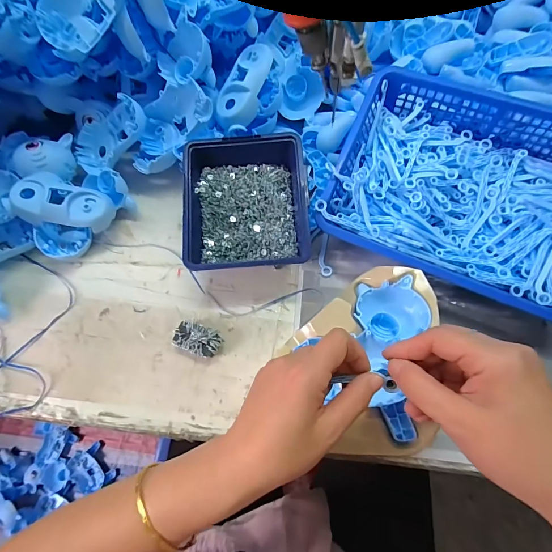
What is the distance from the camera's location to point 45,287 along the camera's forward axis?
41.5 centimetres

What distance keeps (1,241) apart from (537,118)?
67.8 cm

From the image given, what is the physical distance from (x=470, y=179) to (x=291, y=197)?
0.700 feet

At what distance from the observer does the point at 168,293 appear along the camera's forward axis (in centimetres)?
40.4

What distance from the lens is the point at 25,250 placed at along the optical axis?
1.397ft

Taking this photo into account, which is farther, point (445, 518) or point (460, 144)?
point (445, 518)

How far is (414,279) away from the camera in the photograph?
34.3 centimetres

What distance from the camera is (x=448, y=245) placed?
38.2cm

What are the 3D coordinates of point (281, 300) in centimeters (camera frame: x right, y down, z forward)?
(0.7, 2.9, 39.2)

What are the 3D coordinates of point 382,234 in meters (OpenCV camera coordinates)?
(0.123, -0.048, 0.371)

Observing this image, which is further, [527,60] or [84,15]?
[527,60]

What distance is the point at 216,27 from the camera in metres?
0.420

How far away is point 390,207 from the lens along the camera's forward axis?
1.256ft

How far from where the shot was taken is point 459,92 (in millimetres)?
372

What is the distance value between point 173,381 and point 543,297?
413mm

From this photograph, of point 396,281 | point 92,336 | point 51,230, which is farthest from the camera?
point 51,230

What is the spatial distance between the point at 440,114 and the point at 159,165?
0.365 m

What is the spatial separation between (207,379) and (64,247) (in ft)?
0.858

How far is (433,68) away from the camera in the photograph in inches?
17.34

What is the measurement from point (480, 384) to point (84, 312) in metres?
0.413

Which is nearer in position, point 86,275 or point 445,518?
point 86,275

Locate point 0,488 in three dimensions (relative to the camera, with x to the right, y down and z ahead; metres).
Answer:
(-0.780, 0.602, 0.912)

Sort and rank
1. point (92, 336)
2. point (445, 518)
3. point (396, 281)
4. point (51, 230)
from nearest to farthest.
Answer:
1. point (396, 281)
2. point (92, 336)
3. point (51, 230)
4. point (445, 518)
